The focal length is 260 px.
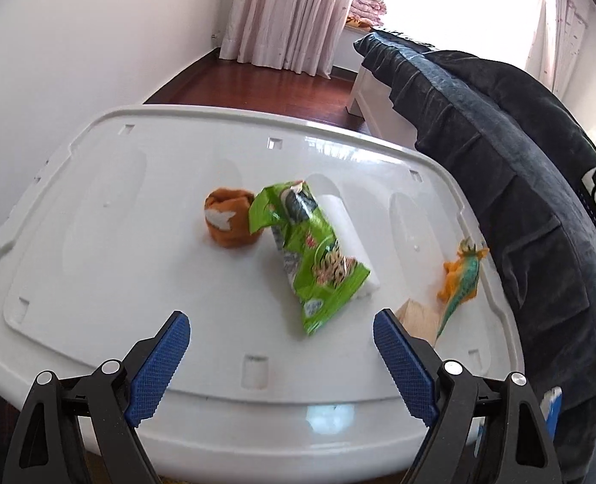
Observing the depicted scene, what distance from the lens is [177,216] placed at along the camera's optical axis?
237mm

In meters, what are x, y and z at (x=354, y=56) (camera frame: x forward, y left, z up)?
(1.604, -0.453, 1.414)

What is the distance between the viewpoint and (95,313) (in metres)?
0.159

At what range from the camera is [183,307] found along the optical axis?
0.187m

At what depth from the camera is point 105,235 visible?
202 mm

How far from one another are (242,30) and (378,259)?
188.6cm

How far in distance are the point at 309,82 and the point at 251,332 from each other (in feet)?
5.939

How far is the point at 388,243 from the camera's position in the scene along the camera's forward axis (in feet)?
0.921

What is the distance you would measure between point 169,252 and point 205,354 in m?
0.095

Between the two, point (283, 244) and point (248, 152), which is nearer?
point (283, 244)

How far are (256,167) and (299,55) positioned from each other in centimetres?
170.9

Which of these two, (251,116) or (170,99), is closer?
(251,116)

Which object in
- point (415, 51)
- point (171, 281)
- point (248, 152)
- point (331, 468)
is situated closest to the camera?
point (331, 468)

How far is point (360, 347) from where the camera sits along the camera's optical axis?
20.1 cm

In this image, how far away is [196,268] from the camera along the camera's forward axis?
0.209m

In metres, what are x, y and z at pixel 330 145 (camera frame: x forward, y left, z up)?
(0.371, -0.050, 0.143)

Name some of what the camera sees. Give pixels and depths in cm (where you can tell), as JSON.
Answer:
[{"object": "white roll", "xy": [350, 234], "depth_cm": 26.0}, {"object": "dark bedding", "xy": [516, 182]}, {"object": "green snack wrapper", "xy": [311, 246], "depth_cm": 18.2}]

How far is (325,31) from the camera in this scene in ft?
4.438
